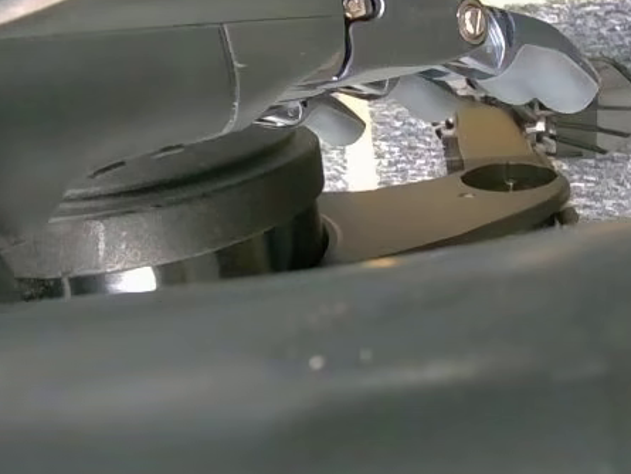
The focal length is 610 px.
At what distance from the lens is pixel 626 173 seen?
1.923 feet

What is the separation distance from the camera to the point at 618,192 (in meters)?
0.596

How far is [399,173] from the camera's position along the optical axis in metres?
0.778

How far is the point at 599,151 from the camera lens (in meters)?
0.587

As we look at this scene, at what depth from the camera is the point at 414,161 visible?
75.6cm

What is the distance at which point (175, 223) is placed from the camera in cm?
17.0
